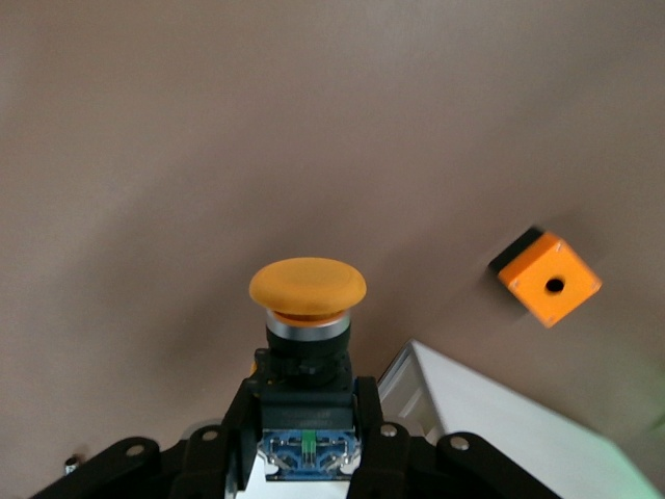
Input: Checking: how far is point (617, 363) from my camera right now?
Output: From where the picture was taken, point (617, 363) is about 53.9 centimetres away.
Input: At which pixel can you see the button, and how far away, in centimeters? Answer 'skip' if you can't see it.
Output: (308, 311), 12.7 centimetres
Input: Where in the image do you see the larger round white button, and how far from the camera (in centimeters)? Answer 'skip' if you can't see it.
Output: skip
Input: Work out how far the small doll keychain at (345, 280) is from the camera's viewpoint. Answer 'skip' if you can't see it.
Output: skip
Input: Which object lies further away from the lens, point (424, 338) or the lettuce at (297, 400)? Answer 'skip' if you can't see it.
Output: skip
